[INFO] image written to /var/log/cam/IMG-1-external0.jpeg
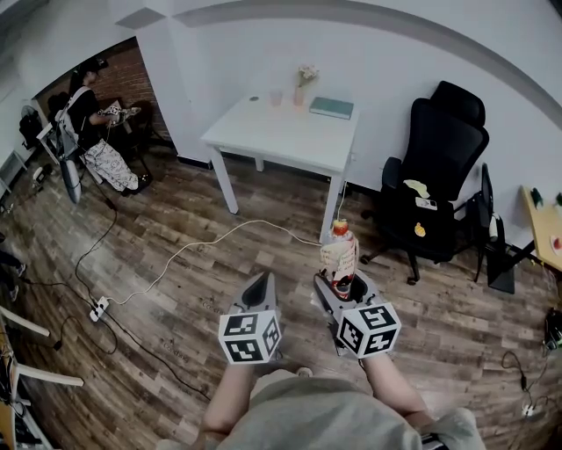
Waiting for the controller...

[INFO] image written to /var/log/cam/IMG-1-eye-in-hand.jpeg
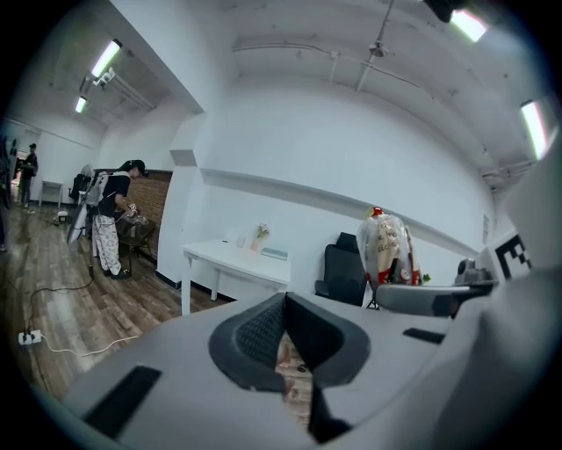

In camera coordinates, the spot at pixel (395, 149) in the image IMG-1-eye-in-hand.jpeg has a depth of 1130 mm.
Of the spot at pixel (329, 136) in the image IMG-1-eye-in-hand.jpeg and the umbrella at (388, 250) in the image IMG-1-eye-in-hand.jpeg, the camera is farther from the spot at pixel (329, 136) in the image IMG-1-eye-in-hand.jpeg.
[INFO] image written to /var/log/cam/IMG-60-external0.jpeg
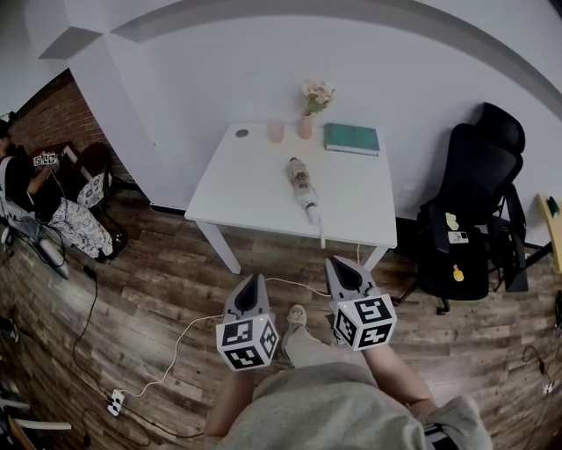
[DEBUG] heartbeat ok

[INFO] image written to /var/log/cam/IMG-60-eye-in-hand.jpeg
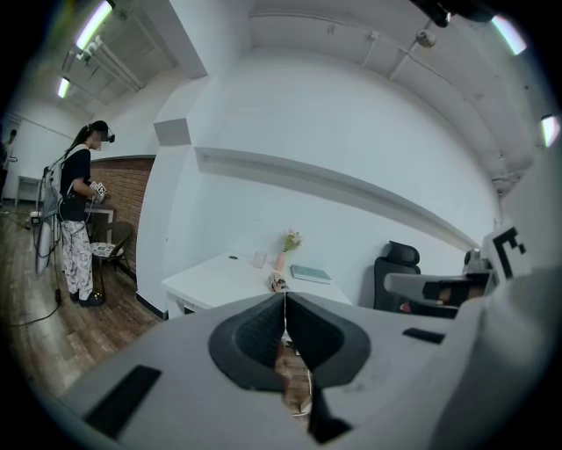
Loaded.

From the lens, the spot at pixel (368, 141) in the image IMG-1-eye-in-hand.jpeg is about 1160 mm away.
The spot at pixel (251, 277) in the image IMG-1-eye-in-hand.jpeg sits 775 mm from the camera.
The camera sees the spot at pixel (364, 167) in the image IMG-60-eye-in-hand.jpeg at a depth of 787 mm.
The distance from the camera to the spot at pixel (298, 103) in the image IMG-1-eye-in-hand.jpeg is 1229 mm.
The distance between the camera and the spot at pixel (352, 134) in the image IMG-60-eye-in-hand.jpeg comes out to 794 mm.
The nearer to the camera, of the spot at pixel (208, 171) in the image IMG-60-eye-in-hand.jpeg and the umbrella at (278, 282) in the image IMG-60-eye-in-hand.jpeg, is the umbrella at (278, 282) in the image IMG-60-eye-in-hand.jpeg.
